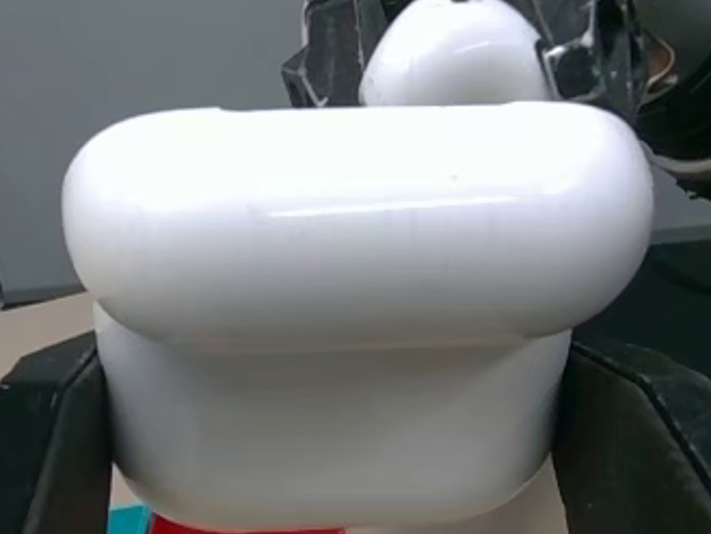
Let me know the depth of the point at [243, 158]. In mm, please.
73mm
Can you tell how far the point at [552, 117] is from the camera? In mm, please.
76mm
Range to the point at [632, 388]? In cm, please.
8.1cm
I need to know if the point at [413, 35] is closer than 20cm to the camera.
yes
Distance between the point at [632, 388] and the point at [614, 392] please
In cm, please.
0.3cm
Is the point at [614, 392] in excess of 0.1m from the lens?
no
